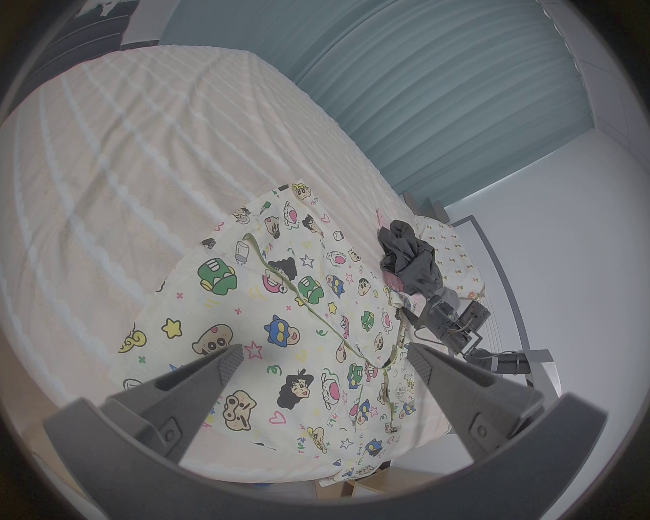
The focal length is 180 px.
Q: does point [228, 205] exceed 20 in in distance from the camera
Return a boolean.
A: False
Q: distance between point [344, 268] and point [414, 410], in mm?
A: 406 mm.
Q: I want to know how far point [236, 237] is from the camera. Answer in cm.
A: 24.3 cm.
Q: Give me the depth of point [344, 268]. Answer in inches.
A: 15.6 in.
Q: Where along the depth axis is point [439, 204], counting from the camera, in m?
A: 1.494 m.
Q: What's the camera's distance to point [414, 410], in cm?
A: 32.2 cm.
